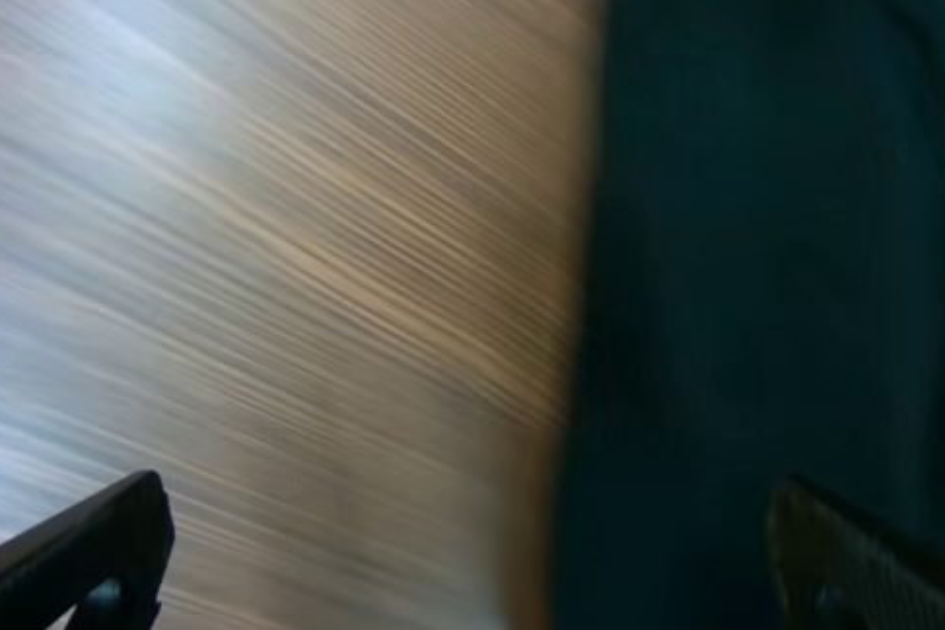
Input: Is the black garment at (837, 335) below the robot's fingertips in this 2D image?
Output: no
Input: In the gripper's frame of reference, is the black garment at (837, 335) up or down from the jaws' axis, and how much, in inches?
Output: down by 1.8
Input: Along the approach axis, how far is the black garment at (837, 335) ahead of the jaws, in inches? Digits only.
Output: 5.0
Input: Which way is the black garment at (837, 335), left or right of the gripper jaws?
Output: right
